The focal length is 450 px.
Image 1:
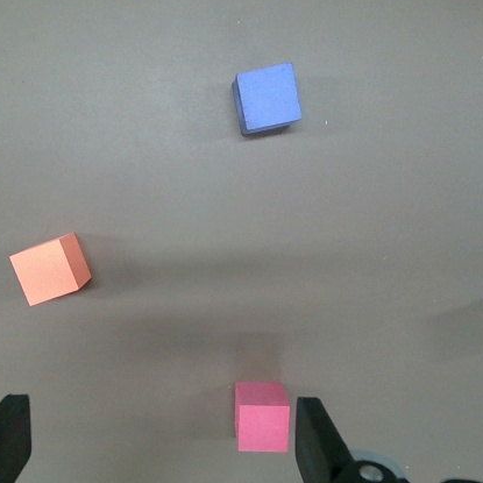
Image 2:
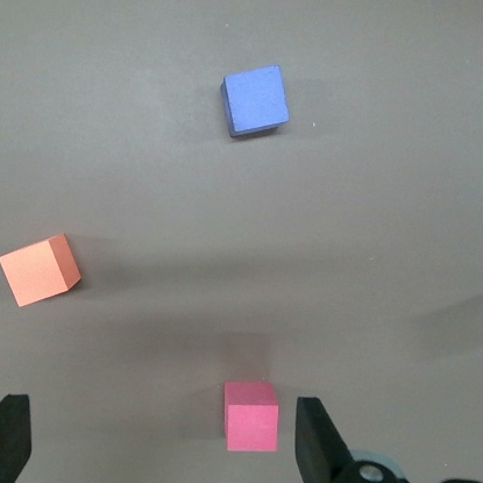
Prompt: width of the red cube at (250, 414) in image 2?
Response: 0.062 m or so.

